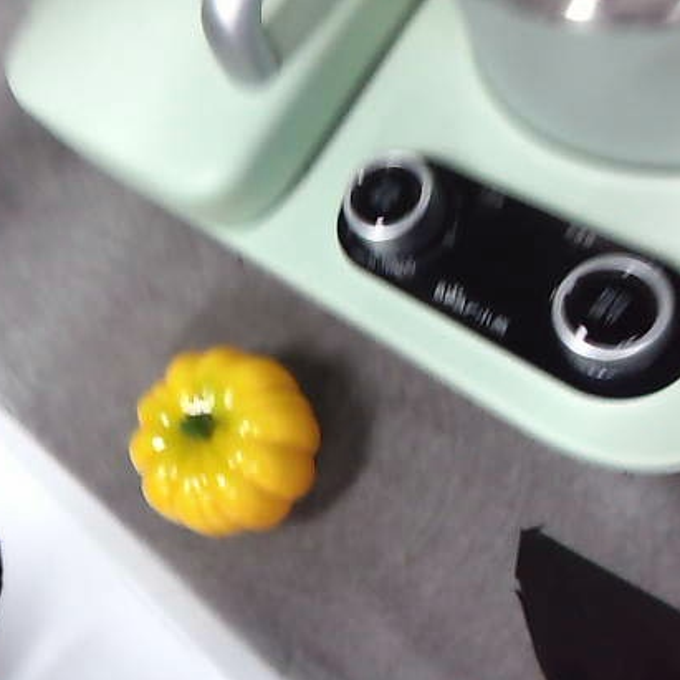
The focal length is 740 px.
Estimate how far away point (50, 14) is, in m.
0.348
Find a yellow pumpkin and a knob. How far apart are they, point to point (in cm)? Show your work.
Yellow pumpkin: pixel (227, 439), depth ≈ 30.1 cm
Knob: pixel (612, 305), depth ≈ 22.3 cm
Gap in the image plane ≈ 12.7 cm
Depth gap = 30.1 − 22.3 = 7.8 cm
Total distance = √(gap in the image plane² + depth gap²) = √(12.7² + 7.8²) = 14.9 cm
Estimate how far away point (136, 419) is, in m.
0.383
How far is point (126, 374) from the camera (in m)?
0.393
